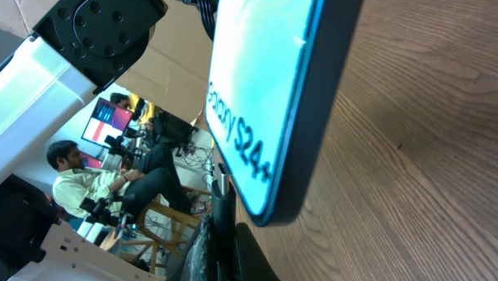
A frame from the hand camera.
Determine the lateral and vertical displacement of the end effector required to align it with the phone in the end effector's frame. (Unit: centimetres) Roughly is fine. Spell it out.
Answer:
One centimetre to the right, then seven centimetres up
